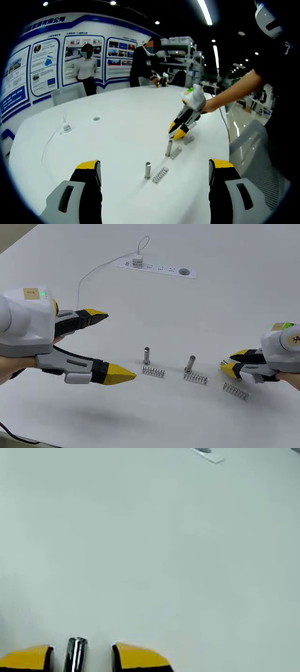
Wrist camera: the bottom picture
(1) Distance of the point at (128,499) from the lens?
[1] 22 centimeters [2] 5 centimeters [3] 10 centimeters [4] 49 centimeters
Solution: 1
(2) Tell me the depth offset from the point at (137,629) to the point at (169,464).
[1] 15 centimeters [2] 31 centimeters
Solution: 1
(3) Estimate the camera's range to the point at (80,596).
[1] 25 centimeters [2] 15 centimeters
Solution: 2
(4) How far does the point at (175,516) sit from the point at (128,499)?
[1] 3 centimeters [2] 5 centimeters
Solution: 2
(5) I'd like to know which is nearer the camera: the point at (175,516) or the point at (21,580).
[1] the point at (21,580) [2] the point at (175,516)
Solution: 1
(6) So how far is the point at (169,464) from the point at (80,596)?
[1] 23 centimeters [2] 49 centimeters [3] 71 centimeters [4] 34 centimeters
Solution: 1
(7) What's the distance to the point at (198,655) from the camera position?
[1] 28 centimeters [2] 7 centimeters [3] 14 centimeters [4] 4 centimeters
Solution: 3
